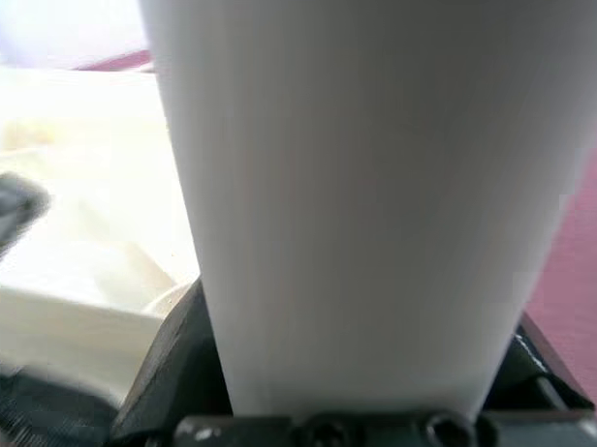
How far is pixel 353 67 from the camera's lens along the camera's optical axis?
4.1 centimetres

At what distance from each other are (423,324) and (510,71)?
0.036m

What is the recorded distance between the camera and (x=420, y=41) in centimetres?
4.0

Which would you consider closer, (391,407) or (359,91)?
(359,91)

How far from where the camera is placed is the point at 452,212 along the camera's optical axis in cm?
4.9

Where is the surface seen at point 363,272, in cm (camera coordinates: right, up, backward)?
(0.9, -0.7, -5.4)

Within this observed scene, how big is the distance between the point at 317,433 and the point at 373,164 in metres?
0.040

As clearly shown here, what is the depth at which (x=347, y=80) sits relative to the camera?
0.042 meters

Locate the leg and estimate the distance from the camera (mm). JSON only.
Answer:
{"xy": [362, 205], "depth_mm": 49}

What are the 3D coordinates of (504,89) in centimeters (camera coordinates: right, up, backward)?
(2.2, 1.4, -4.2)

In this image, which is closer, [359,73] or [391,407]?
[359,73]

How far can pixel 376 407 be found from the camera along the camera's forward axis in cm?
6.7

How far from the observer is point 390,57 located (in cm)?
4.1

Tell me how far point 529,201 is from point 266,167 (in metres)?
0.034

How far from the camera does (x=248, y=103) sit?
0.045 meters

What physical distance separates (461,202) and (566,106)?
1.5 centimetres

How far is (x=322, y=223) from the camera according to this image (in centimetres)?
5.1
